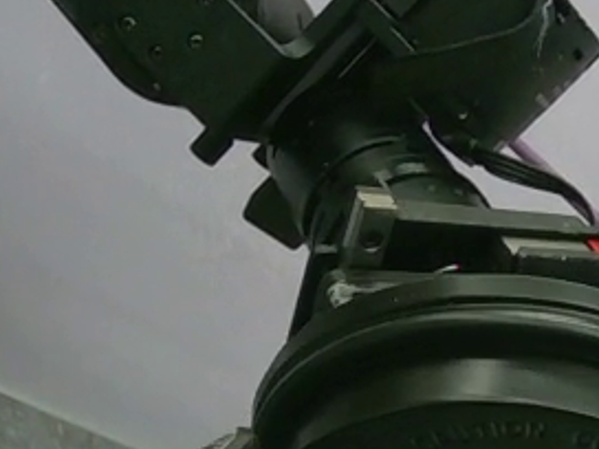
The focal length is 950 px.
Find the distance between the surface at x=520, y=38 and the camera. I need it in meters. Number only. 0.30
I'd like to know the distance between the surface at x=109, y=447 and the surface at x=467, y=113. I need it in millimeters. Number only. 515
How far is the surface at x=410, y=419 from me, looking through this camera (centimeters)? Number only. 13
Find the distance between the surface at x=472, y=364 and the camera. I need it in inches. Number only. 5
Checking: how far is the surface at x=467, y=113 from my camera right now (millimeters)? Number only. 317
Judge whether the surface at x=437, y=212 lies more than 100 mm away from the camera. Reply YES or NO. YES
